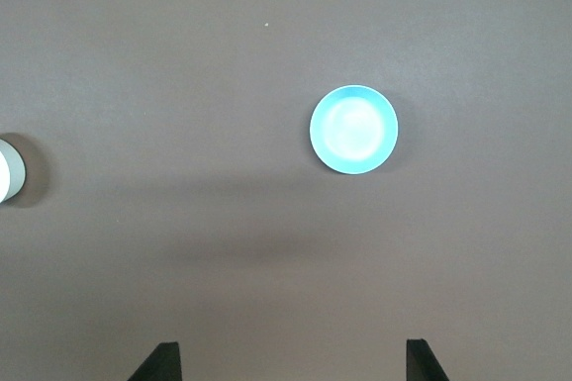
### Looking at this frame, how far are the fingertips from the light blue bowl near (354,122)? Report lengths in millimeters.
435 mm

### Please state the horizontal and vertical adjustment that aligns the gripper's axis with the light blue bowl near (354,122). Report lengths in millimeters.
66 mm right, 137 mm up

